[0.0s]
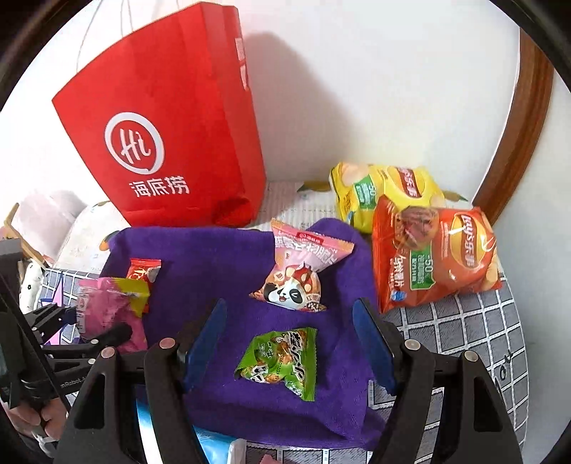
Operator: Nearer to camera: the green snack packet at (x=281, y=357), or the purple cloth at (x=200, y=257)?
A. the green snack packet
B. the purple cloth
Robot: A.
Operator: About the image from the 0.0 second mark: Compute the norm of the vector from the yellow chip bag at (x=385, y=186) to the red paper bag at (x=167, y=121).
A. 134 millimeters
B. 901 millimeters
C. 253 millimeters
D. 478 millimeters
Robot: C.
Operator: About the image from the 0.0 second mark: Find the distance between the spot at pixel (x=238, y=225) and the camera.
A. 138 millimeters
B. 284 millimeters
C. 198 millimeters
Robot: B.
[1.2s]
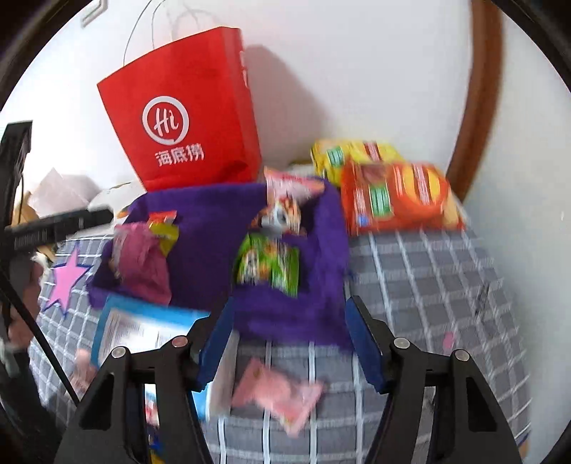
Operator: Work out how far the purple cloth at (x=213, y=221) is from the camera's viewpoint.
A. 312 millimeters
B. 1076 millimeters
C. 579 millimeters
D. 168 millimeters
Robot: A.
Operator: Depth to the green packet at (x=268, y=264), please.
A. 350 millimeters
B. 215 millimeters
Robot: B.
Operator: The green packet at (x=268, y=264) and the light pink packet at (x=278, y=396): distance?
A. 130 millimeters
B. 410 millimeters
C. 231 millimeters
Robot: A.
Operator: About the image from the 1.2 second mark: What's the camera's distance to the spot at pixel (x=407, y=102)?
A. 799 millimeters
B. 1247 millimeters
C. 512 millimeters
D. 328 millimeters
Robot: D.
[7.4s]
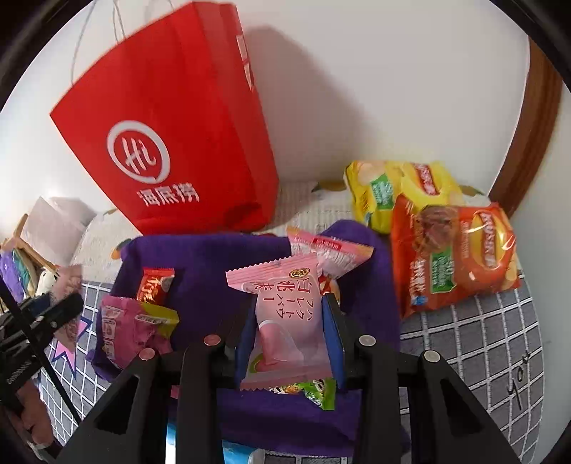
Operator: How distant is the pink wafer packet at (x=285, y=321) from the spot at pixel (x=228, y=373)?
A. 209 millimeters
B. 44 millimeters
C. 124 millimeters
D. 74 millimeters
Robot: B.
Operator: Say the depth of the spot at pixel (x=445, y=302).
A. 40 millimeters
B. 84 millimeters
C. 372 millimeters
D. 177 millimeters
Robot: D.
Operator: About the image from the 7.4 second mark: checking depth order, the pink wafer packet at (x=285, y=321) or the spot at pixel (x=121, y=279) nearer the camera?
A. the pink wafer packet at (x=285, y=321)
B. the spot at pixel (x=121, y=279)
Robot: A.
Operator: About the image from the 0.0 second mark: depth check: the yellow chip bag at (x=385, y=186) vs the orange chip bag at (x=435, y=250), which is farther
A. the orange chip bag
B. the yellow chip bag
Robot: B.
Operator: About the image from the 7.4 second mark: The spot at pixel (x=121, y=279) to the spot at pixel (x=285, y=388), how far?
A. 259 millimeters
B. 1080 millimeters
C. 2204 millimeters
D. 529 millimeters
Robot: A.
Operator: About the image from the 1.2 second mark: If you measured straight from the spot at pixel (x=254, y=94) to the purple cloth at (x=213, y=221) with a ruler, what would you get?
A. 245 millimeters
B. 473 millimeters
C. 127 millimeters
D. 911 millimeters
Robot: A.
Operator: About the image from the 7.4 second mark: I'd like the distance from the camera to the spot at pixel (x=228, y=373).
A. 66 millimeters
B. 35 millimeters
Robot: A.
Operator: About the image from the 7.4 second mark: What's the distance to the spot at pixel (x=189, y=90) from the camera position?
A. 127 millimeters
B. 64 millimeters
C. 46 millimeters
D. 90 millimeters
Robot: A.
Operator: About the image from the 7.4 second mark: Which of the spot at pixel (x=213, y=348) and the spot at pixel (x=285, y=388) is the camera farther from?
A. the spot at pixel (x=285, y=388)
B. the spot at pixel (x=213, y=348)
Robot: A.
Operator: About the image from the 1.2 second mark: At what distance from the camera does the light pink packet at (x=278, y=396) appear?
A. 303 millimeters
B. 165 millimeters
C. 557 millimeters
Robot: B.
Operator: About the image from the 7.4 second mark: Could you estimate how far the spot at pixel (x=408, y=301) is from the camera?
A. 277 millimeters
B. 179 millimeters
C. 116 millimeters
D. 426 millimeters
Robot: B.
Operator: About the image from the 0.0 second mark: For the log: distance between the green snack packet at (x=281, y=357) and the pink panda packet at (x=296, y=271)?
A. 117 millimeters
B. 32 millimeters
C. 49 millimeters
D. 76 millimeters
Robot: D.
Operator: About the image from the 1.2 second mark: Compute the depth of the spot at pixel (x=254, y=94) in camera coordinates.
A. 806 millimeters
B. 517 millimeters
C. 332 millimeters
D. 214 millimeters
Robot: C.
